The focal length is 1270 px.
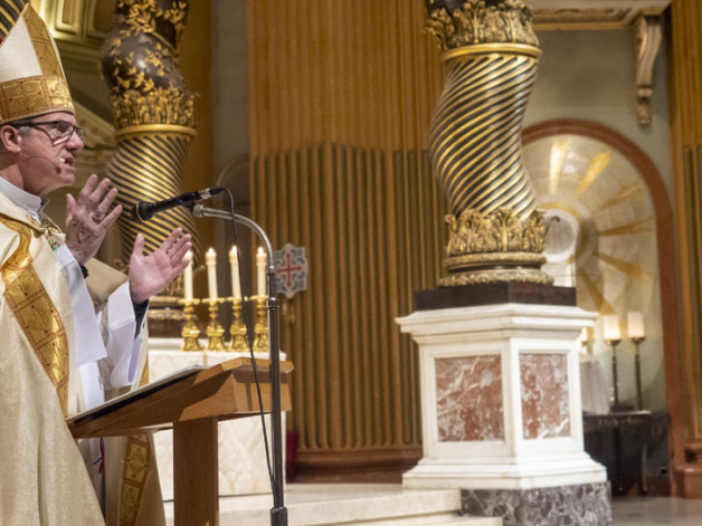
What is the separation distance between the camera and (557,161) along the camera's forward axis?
490 inches

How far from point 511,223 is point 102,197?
3.75 metres

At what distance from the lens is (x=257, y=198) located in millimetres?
11153

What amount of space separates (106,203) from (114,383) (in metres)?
0.53

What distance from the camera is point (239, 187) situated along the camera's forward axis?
1274 cm

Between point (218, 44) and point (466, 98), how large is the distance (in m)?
6.78

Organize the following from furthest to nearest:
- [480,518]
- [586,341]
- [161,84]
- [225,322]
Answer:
[586,341] > [225,322] > [161,84] > [480,518]

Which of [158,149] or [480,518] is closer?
[480,518]

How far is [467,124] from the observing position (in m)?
6.47

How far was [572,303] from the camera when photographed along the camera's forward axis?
655cm

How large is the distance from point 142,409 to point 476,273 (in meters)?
3.87

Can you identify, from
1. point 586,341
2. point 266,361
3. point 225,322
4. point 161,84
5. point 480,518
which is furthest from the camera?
point 586,341

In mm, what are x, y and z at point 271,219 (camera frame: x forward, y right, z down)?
(11031, -689, -376)

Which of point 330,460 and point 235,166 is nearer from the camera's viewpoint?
point 330,460

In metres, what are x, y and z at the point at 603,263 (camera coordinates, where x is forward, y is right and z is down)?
(12.29, 2.45, 0.00)

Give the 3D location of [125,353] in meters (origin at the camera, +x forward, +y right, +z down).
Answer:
(3.16, -0.55, 0.22)

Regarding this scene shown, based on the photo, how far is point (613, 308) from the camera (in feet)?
40.0

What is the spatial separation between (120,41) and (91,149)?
5.39 meters

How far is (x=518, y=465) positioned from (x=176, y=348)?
1.77 metres

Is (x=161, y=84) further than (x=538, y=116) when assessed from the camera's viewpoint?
No

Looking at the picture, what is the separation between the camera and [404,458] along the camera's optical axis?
1071 centimetres

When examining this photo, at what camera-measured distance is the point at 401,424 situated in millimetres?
10748

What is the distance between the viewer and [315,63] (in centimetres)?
1101
